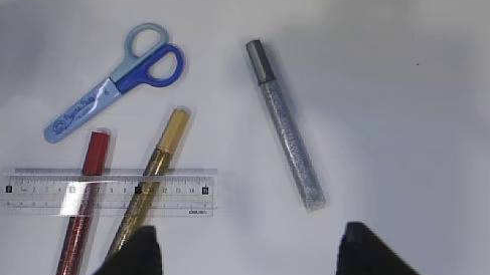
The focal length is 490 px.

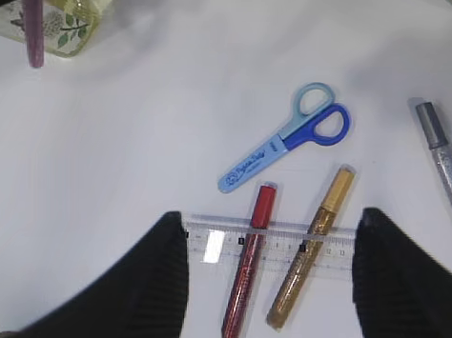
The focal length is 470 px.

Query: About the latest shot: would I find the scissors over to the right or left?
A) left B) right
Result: B
